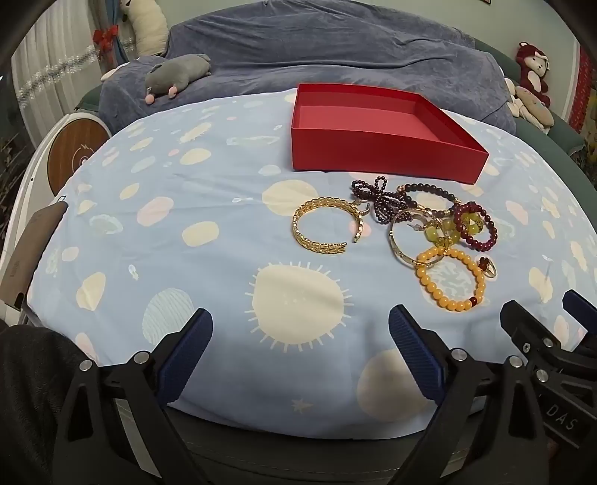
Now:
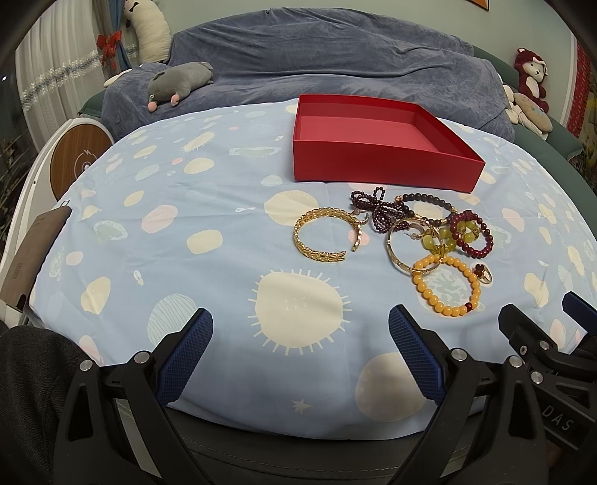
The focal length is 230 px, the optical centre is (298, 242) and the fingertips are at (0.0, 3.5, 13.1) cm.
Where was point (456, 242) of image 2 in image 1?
[460, 234]
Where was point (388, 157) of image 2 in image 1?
[390, 146]
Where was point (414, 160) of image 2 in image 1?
[416, 149]
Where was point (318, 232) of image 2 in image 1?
[317, 222]
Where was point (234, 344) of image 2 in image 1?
[230, 341]
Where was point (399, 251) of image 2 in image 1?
[402, 243]
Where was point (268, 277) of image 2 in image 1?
[266, 270]
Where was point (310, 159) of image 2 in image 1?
[309, 148]
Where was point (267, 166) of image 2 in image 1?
[265, 155]
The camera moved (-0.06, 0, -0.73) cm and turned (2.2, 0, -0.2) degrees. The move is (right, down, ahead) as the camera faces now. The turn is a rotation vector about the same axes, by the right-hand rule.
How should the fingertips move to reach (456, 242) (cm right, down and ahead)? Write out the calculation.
In image 1: (460, 234)
Lens distortion: too large to triangulate
Estimated depth: about 17.7 cm
Right of the camera: about 14.7 cm
Down from the camera: about 0.0 cm
From the fingertips = (right, down, depth) - fingertips = (14.7, 0.0, 17.7) - (0.0, 3.5, 13.1) = (14.7, -3.5, 4.6) cm
Between the fingers? no
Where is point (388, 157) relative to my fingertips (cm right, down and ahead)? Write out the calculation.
In image 1: (390, 146)
Lens distortion: too large to triangulate
Estimated depth: about 22.0 cm
Right of the camera: about 9.6 cm
Down from the camera: about -9.1 cm
From the fingertips = (right, down, depth) - fingertips = (9.6, -9.1, 22.0) - (0.0, 3.5, 13.1) = (9.6, -12.6, 8.9) cm
Between the fingers? no
